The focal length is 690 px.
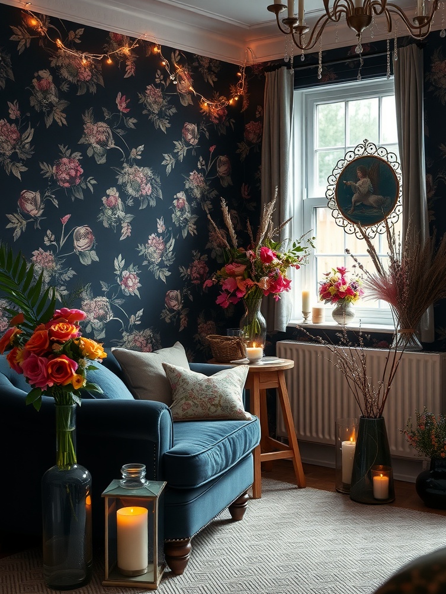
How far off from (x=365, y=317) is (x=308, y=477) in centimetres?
111

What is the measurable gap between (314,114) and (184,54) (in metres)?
0.98

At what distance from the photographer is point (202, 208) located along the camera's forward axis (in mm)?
4619

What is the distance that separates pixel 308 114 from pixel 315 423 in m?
2.10

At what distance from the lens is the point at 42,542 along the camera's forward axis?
2.99 m

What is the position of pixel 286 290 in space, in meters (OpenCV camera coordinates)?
(0.39, -0.04, 4.16)

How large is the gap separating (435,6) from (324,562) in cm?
225

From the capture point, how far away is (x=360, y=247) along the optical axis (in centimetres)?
456

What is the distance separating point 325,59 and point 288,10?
2.32 meters

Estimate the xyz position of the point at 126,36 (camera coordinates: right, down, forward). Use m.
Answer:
(-0.57, -1.53, 4.05)

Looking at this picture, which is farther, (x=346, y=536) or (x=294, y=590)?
(x=346, y=536)

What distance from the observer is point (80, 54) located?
381cm

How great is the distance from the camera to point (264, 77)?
15.6ft

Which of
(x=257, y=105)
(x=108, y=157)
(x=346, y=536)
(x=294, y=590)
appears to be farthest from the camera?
(x=257, y=105)

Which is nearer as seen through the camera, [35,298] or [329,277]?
[35,298]

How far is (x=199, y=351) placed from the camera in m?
4.62

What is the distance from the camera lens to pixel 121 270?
4.08 meters

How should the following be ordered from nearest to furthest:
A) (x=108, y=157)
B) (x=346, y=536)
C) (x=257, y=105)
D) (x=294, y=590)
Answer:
(x=294, y=590), (x=346, y=536), (x=108, y=157), (x=257, y=105)

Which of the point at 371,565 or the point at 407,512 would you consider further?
the point at 407,512

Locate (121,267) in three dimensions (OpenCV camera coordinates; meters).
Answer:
(-0.60, -0.18, 4.08)

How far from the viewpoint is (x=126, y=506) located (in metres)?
2.71

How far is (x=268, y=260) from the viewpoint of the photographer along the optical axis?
406 cm

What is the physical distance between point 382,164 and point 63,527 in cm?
291
